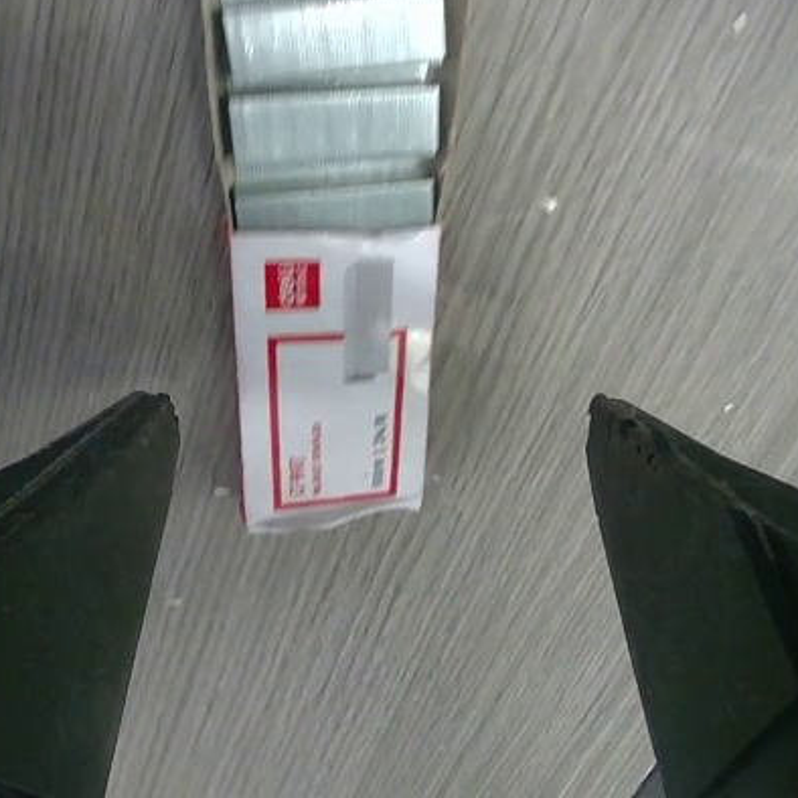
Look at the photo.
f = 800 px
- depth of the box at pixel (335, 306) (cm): 14.9
